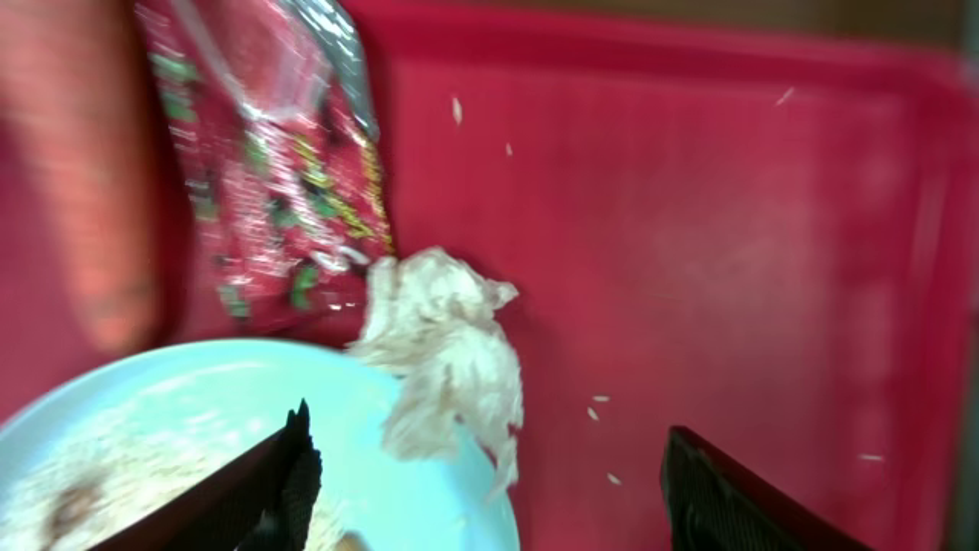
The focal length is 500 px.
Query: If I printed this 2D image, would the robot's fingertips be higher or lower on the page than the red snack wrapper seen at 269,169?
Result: The robot's fingertips are lower in the 2D image.
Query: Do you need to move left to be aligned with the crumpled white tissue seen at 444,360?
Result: yes
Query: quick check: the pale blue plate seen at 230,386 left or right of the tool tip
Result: For the pale blue plate seen at 230,386, it's left.
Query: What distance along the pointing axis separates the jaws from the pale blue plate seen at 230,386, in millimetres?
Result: 63 mm.
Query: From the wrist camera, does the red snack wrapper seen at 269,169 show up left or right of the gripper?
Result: Easy: left.
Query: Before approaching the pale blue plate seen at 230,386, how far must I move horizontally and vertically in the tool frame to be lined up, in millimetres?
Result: The alignment correction needed for the pale blue plate seen at 230,386 in gripper coordinates is 87 mm left and 35 mm down.
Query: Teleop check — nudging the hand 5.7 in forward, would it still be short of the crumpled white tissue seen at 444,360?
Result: no
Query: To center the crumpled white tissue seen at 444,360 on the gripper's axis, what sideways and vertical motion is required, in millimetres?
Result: The sideways and vertical offset from the gripper's axis to the crumpled white tissue seen at 444,360 is 14 mm left and 21 mm down.
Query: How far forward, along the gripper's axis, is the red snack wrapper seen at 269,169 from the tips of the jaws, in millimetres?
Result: Something like 88 mm.
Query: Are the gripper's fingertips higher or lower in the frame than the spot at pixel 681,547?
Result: In the frame, the gripper's fingertips appear higher than the spot at pixel 681,547.
